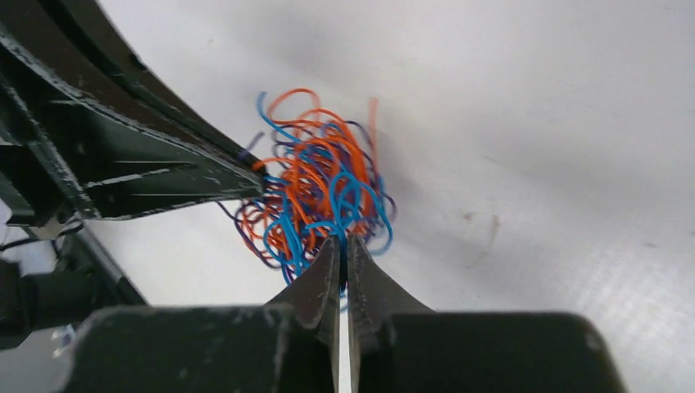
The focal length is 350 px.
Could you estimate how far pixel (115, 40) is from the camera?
0.152 meters
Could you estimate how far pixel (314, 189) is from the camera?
0.180 meters
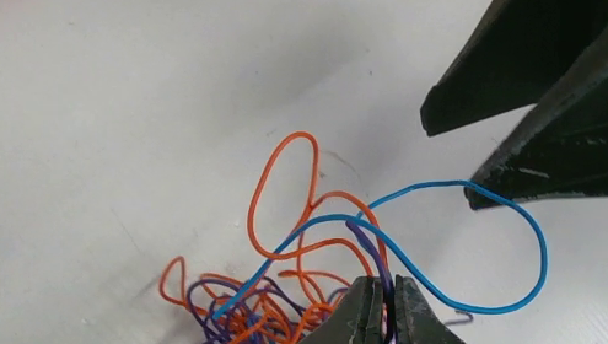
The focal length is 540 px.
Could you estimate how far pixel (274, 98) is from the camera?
0.318 meters
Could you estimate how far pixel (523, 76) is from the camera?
0.242 meters
